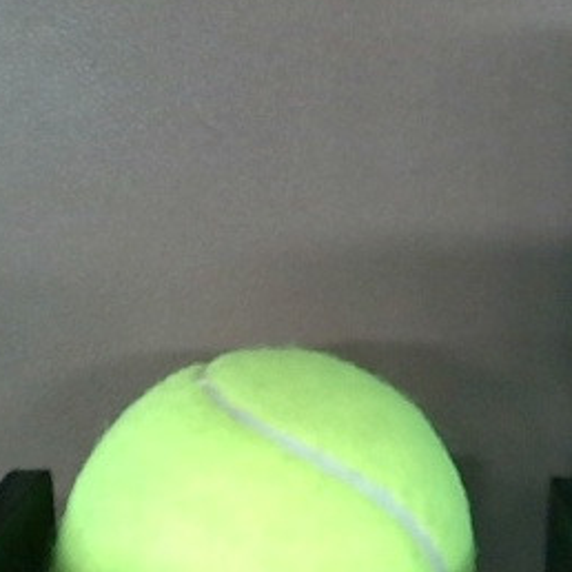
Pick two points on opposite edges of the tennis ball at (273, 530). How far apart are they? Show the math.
True size: about 6.2 cm
Endpoints: (60, 530), (471, 530)
Apparent size = 471 - 60 = 411 px
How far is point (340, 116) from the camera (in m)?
0.170
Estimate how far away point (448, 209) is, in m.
0.171
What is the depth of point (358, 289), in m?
0.170
